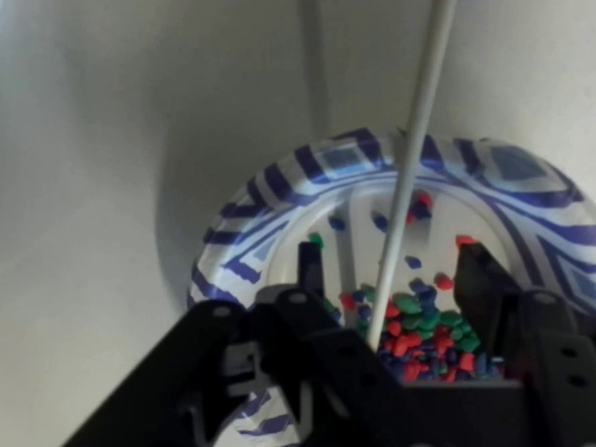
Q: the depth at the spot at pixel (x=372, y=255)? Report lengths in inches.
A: 7.6
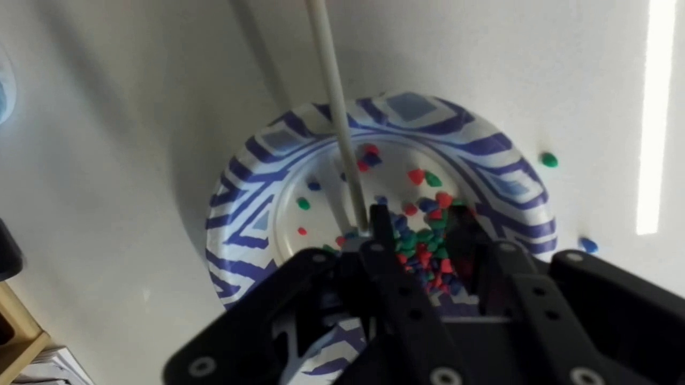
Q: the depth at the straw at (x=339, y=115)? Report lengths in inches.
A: 5.4
